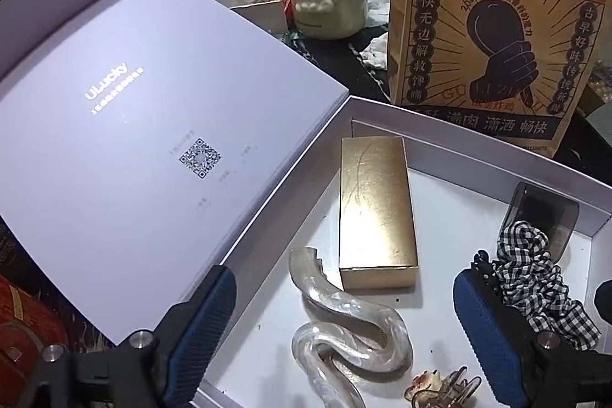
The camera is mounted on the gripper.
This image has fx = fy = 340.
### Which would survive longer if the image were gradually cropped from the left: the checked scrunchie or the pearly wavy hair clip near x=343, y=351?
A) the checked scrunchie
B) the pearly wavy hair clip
A

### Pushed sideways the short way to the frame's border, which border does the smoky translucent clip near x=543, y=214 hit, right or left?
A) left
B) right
B

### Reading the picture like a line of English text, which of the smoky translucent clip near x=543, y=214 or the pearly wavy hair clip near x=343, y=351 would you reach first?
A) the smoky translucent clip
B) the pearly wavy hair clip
B

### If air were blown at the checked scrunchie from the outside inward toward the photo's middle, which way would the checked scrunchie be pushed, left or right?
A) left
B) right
A

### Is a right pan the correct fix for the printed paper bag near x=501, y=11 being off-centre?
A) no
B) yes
B

